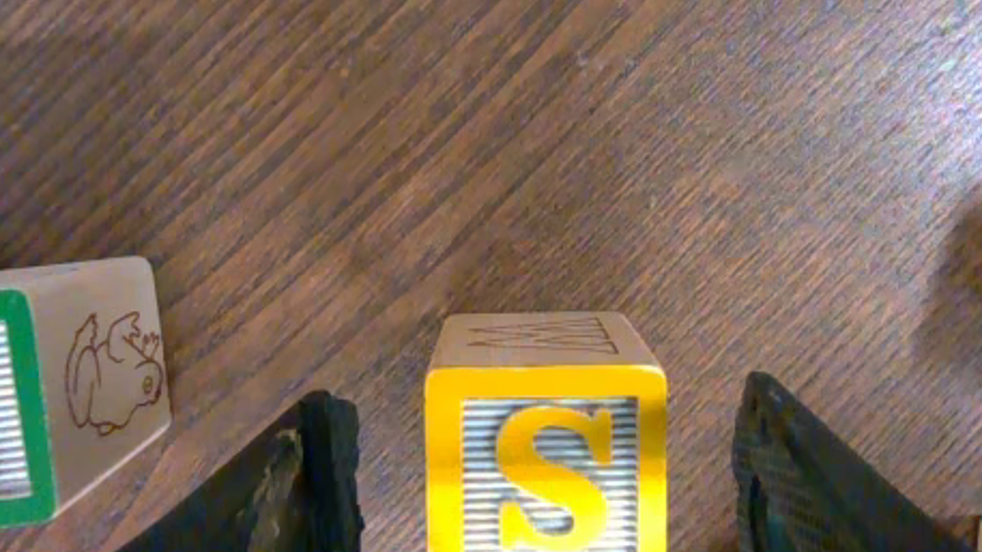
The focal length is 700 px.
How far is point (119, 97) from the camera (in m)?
0.119
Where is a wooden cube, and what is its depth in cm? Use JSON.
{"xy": [546, 385], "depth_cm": 8.6}
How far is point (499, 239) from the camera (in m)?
0.120
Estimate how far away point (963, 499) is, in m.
0.122
